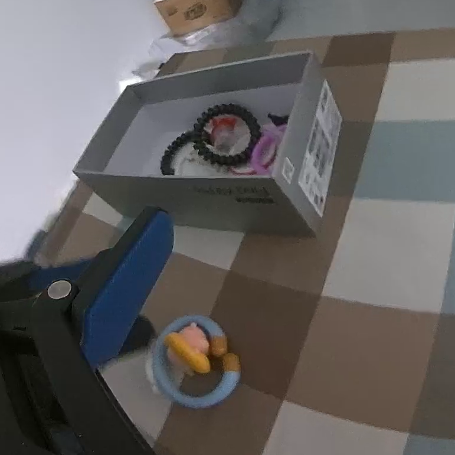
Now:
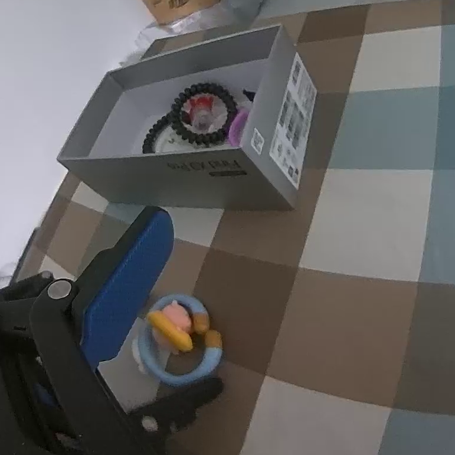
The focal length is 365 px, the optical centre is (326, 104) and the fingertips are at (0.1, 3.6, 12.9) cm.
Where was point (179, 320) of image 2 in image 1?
[197, 342]
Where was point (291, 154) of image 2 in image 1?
[317, 182]
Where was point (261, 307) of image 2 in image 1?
[281, 333]
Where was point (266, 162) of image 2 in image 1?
[294, 190]
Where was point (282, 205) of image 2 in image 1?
[305, 232]
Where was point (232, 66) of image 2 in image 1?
[258, 89]
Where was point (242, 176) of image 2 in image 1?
[269, 204]
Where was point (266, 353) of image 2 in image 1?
[285, 378]
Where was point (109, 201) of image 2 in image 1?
[123, 215]
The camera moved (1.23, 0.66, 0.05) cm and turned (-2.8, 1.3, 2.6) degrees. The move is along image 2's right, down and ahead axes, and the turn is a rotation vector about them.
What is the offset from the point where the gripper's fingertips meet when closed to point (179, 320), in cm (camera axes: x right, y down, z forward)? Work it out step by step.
Same point in image 1: (197, 342)
Lens distortion: too large to triangulate
Depth by eye: about 15.8 cm
Right of the camera: about -7.8 cm
Down from the camera: about 11.5 cm
Offset = (right, down, depth) - fingertips = (-7.8, 11.5, 15.8) - (0.1, 3.6, 12.9) = (-7.9, 7.9, 2.9) cm
If I closed now, would that point be between the fingertips? no
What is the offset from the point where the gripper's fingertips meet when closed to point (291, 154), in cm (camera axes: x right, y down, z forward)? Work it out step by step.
Same point in image 1: (317, 182)
Lens distortion: small
With the camera's turn undone = (317, 182) rotated by (2.8, -1.3, -2.6) degrees = (312, 164)
Parallax in x = 312 - 291 = 21 px
Pixels from centre = 312 - 326 = -14 px
Depth = (focal length * move right - pixels from centre * move ahead) / parallax = (365 * 1.23 - (-14) * 0.05) / 21 = (448.95 - (-0.7)) / 21 = 449.65 / 21 = 21.4 cm
Right of the camera = (x - centre x) * depth / focal length = (291 - 326) * 21.4 / 365 = -2.1 cm
Down from the camera = (y - centre y) * depth / focal length = (154 - 104) * 21.4 / 365 = 2.9 cm
Offset = (right, down, depth) - fingertips = (-2.1, 2.9, 21.4) - (0.1, 3.6, 12.9) = (-2.2, -0.7, 8.5) cm
If I closed now, would that point be between the fingertips? no
